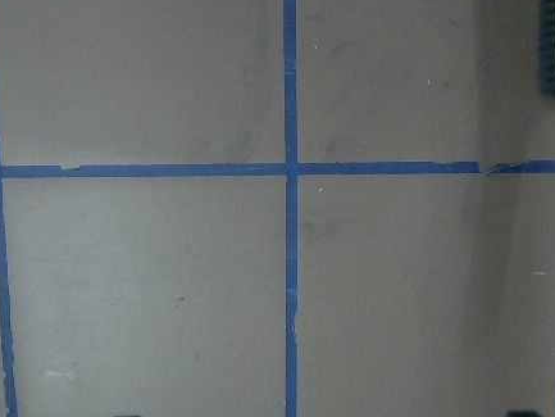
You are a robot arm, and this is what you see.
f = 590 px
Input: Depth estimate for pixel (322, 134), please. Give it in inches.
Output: Its depth is about 19.1 inches.
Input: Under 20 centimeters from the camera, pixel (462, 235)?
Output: No.
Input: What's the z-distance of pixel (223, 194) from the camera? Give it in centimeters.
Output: 49.3 centimeters, roughly.
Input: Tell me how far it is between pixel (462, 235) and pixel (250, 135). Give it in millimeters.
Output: It's about 195 millimeters.
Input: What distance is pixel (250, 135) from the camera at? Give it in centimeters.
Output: Roughly 48.5 centimeters from the viewpoint.
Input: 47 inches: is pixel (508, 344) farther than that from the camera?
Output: No.
